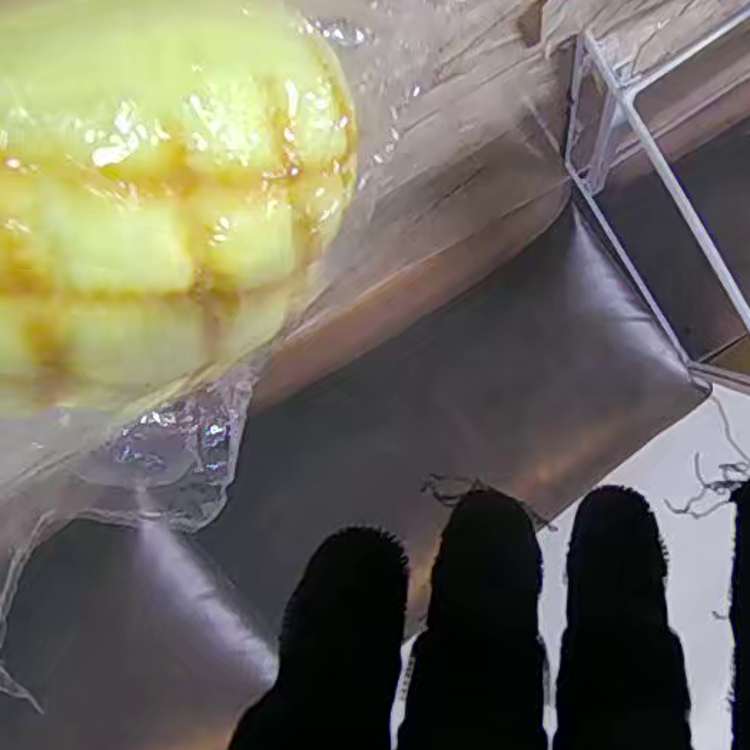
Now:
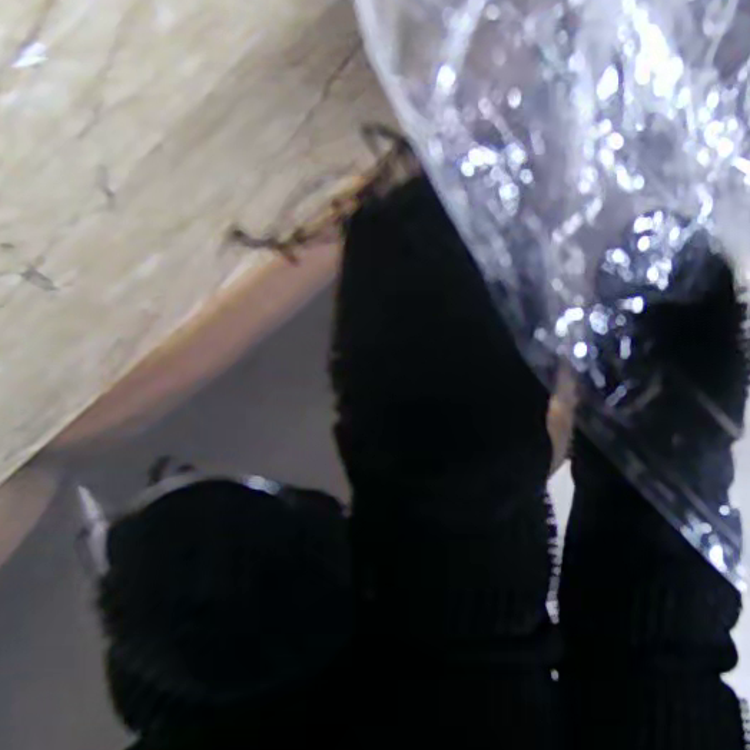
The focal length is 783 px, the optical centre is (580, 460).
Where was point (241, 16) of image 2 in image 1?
[413, 160]
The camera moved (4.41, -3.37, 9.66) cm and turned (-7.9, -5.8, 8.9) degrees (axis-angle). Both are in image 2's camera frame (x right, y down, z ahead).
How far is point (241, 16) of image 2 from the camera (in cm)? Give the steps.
Match in image 1: (413, 160)
Lens distortion: small
Without the rotation = (413, 160) rotated by (7.9, 5.8, -8.9) degrees = (432, 62)
Shift in x = 432 - 241 = 191 px
Pixels from centre = 432 - 580 = -148 px
Depth = (focal length * move right - pixels from centre * move ahead) / shift = (783 * 4.41 - (-148) * 9.66) / 191 = (3453.03 - (-1429.68)) / 191 = 4882.71 / 191 = 25.6 cm
